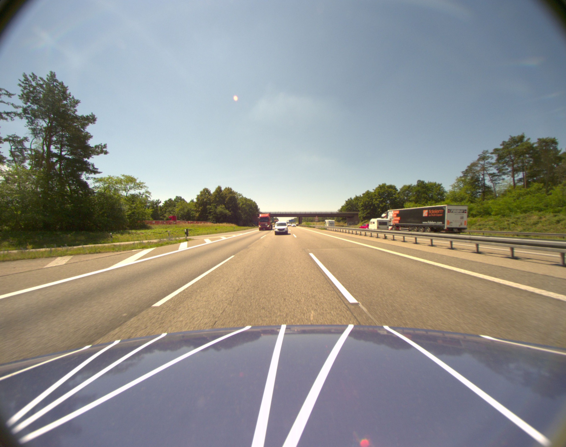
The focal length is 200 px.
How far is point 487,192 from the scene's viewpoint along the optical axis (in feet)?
164

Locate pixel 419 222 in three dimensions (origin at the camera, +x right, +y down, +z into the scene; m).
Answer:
(20.19, -0.50, 29.59)

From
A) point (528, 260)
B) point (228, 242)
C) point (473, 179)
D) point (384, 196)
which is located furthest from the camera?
point (384, 196)

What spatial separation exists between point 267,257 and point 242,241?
8.72 metres

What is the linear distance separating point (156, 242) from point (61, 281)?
50.7 ft

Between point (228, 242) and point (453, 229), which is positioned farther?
point (453, 229)

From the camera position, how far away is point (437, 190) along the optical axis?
74107 mm

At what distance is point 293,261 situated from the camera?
8.53 m

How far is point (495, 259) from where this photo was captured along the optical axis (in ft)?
25.5

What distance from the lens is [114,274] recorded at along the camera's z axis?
6.88 metres

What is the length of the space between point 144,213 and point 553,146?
262ft

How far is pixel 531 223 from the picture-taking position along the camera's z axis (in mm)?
27415

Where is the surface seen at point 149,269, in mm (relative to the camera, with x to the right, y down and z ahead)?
(-5248, 1689, 7737)

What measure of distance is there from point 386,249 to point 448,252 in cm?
266

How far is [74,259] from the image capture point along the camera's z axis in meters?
10.1

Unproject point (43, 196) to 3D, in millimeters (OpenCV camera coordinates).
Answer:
(-25190, -3062, 20837)

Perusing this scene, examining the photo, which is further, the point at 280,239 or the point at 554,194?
the point at 554,194

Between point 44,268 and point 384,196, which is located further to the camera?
point 384,196

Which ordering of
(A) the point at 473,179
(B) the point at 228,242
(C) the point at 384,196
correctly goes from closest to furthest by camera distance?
(B) the point at 228,242
(A) the point at 473,179
(C) the point at 384,196

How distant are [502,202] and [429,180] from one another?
52.7 meters

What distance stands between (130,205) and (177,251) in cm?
2757

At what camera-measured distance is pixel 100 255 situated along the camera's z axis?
1145cm

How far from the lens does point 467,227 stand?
22.5 m
